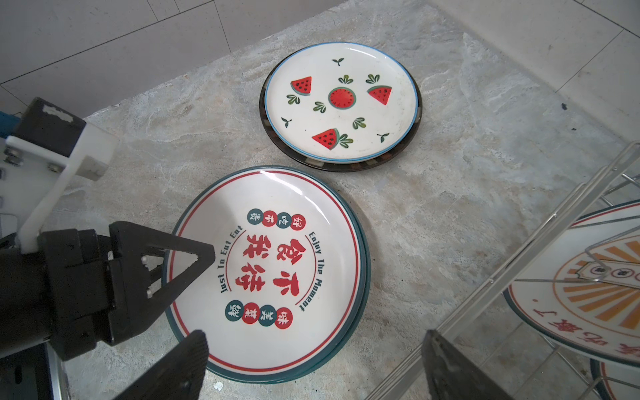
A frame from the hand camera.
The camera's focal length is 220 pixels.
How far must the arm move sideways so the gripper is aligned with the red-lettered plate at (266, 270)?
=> Left: 1.6 in.
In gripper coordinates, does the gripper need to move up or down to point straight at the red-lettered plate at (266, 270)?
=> Down.
